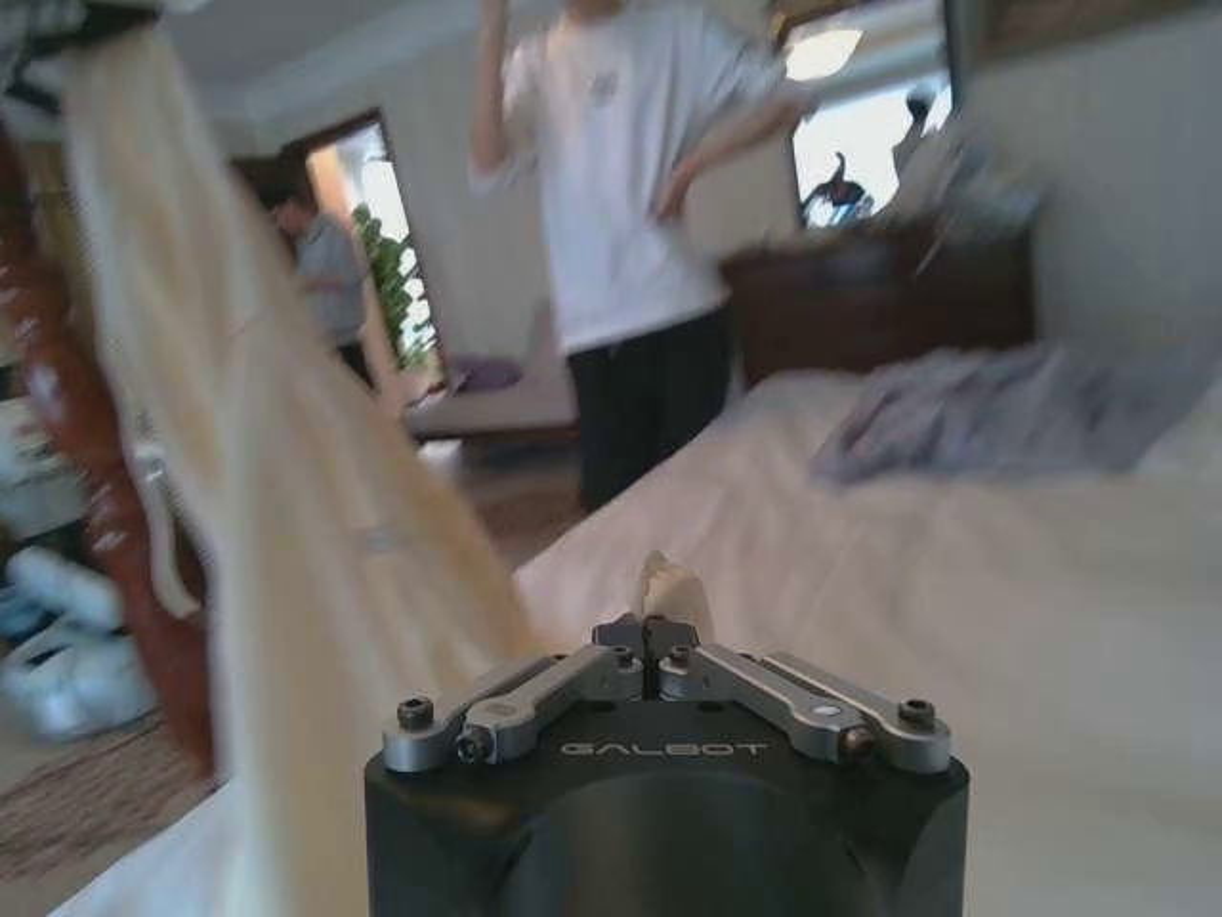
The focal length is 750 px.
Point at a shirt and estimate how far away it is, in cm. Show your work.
Position in the image: (329, 253)
Edges: (312, 222), (358, 333)
Apparent size = √((358 - 312)² + (333 - 222)²) = 120 px
Actual size ≈ 58.3 cm
Distance from the camera = focal length × actual size / apparent size = 750 × 58.3 / 120 = 364.4 cm
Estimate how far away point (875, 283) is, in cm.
289.9
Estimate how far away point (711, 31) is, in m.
1.41
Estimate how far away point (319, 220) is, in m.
3.72
